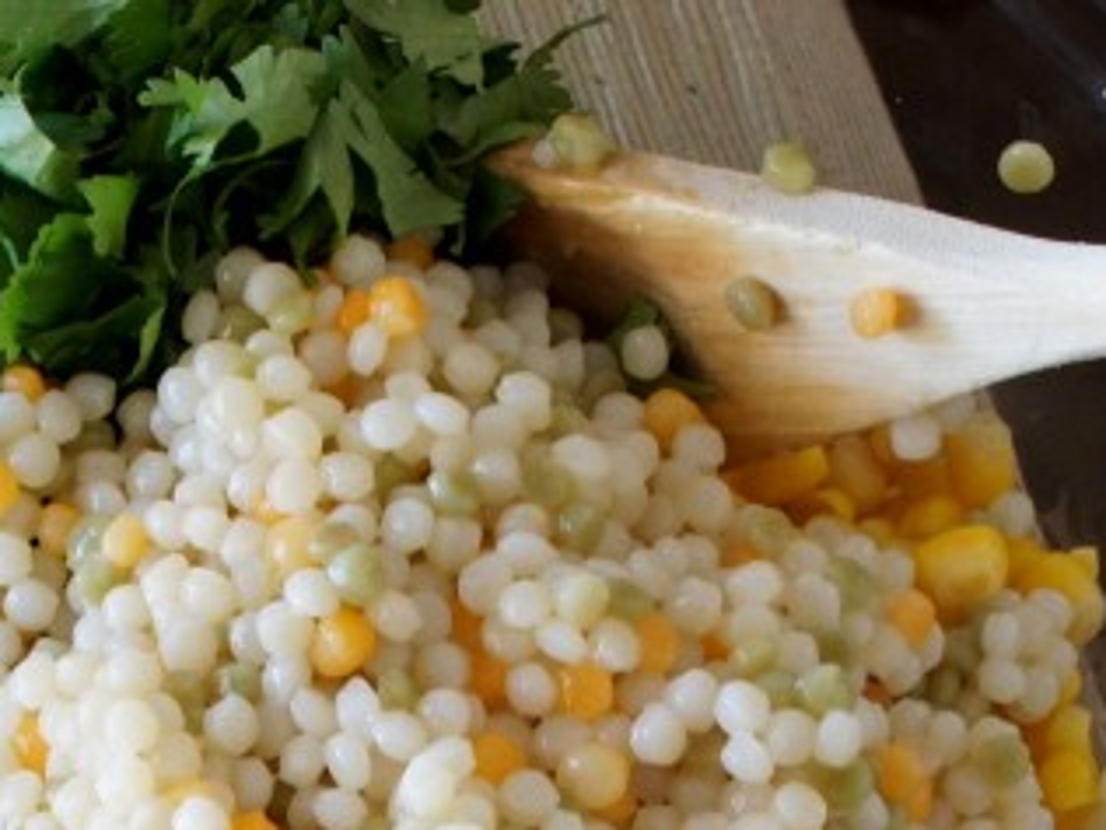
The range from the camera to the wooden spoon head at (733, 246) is 48.1 centimetres.
